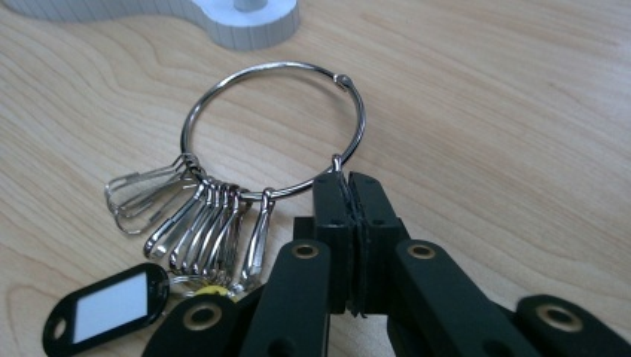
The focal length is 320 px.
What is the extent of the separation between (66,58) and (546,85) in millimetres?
273

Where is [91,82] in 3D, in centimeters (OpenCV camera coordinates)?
(-12.4, -5.3, 17.9)

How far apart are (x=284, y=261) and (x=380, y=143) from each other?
10.0 centimetres

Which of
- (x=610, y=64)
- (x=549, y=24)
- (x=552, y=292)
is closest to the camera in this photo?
(x=552, y=292)

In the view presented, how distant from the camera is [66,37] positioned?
200 millimetres

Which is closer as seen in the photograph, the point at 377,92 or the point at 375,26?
the point at 377,92

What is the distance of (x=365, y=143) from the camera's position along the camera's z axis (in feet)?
0.50

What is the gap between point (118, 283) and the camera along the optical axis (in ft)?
0.37

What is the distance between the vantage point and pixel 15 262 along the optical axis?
0.12 m

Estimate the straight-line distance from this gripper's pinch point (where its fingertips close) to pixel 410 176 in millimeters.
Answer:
46

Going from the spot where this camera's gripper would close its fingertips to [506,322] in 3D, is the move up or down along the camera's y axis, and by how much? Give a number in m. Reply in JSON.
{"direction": "down", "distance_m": 0.016}

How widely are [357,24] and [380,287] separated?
6.94 inches

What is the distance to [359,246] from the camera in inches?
3.15

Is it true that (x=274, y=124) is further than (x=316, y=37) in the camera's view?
No

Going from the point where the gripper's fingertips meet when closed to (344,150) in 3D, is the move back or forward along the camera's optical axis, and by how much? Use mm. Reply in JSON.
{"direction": "forward", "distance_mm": 37}

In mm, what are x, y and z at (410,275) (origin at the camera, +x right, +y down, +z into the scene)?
(18, 19, 63)

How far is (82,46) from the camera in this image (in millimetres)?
196

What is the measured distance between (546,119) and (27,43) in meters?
0.30

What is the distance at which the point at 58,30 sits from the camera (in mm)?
205

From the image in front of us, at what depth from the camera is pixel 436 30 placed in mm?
199

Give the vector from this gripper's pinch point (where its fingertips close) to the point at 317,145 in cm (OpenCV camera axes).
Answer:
(-0.8, -2.2, 4.1)

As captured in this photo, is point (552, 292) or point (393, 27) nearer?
point (552, 292)

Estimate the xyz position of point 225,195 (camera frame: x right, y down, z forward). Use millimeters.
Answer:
(-33, 7, 120)

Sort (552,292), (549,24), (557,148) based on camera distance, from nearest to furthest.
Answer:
1. (552,292)
2. (557,148)
3. (549,24)

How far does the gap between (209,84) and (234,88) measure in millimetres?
15

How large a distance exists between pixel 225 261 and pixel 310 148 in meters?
0.07

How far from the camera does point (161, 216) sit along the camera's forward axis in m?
0.14
